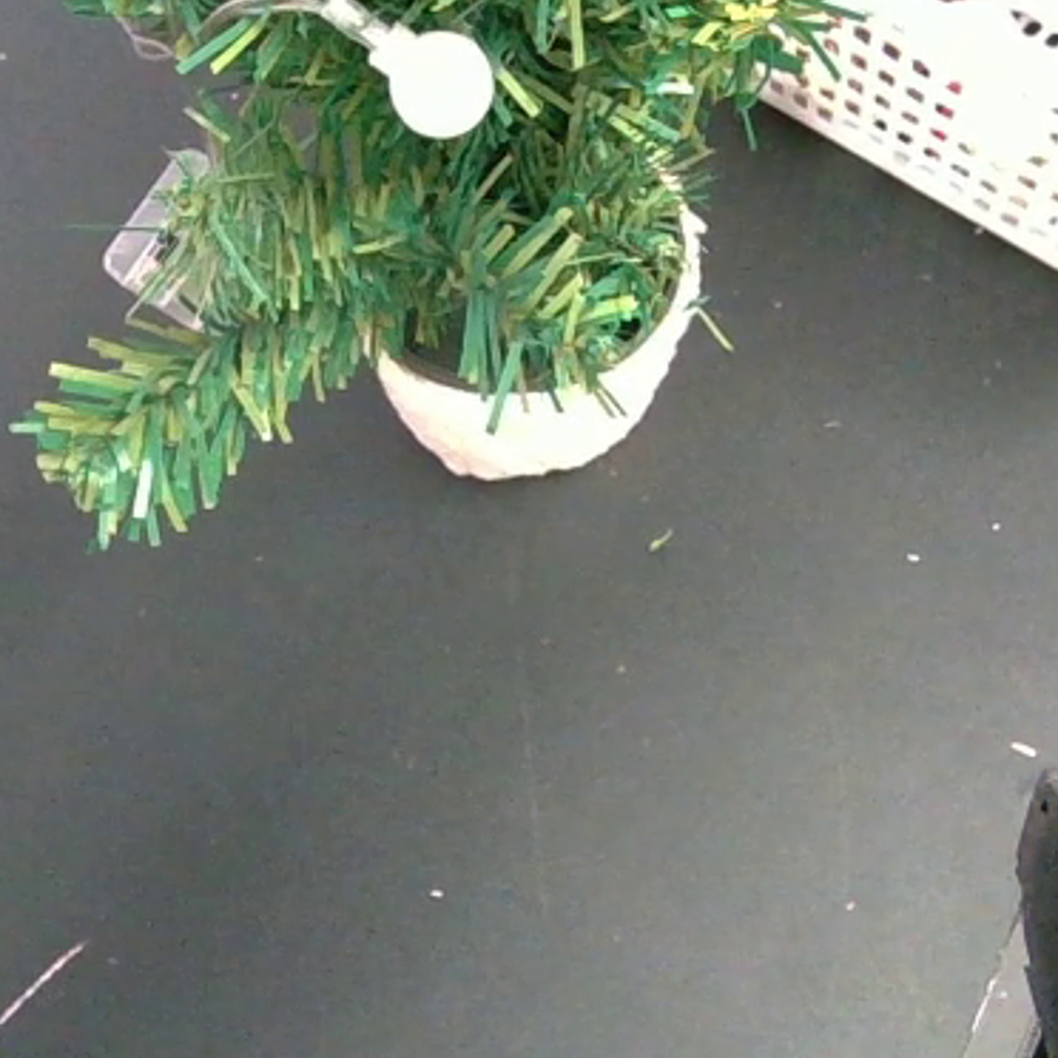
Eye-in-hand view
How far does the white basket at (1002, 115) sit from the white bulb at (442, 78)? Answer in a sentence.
A string stretched from the white bulb at (442, 78) to the white basket at (1002, 115) would measure 0.229 metres.

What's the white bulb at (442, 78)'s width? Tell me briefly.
The white bulb at (442, 78) measures 0.015 metres across.

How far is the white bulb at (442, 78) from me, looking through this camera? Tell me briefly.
The white bulb at (442, 78) sits 0.165 metres from the camera.

